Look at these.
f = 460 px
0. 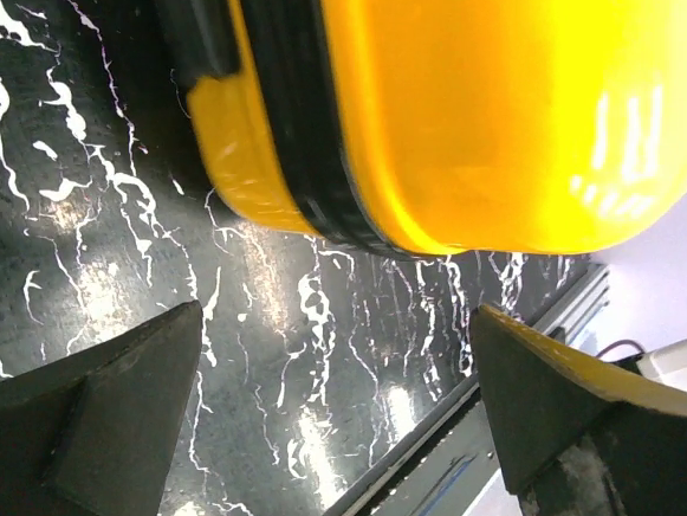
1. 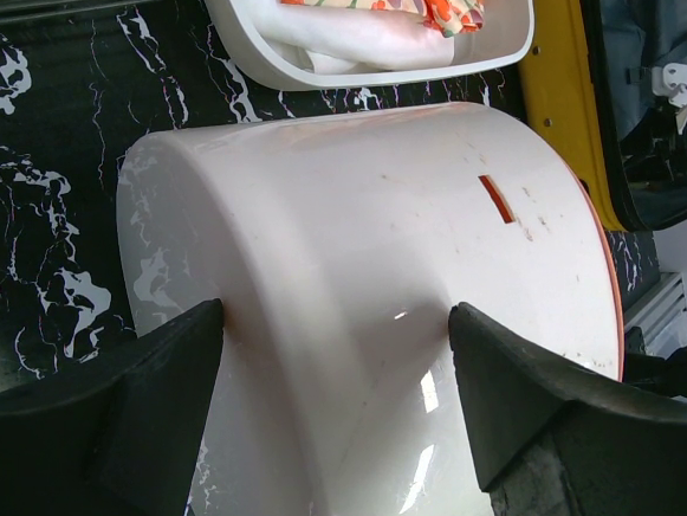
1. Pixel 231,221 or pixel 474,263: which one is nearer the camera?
Closer: pixel 231,221
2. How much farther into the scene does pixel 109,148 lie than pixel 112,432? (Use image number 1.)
By about 24.2 centimeters.
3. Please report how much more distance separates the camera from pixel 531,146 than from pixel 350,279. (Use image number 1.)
Pixel 531,146 is 7.7 centimeters farther back.
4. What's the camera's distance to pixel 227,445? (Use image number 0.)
Its depth is about 31.4 centimeters.
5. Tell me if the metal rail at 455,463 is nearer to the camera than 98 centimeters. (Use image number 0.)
yes
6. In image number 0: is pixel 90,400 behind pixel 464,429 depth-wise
no
